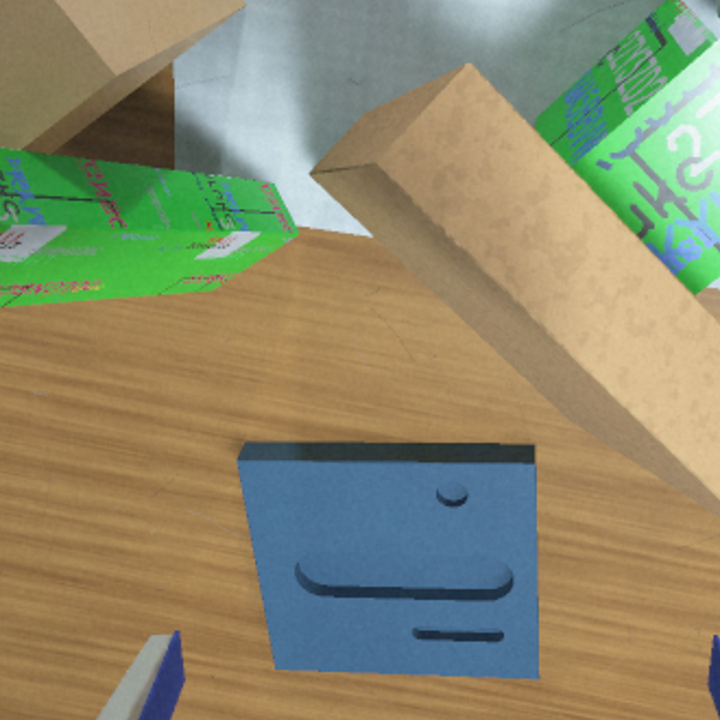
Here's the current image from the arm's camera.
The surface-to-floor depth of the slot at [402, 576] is 6 mm.
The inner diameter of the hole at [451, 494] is 12 mm.
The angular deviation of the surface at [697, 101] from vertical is 90°.
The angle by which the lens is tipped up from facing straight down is 32°.
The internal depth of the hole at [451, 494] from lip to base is 4 mm.
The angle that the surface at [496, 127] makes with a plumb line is 62°.
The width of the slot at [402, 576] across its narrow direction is 24 mm.
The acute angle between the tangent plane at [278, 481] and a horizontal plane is 0°.
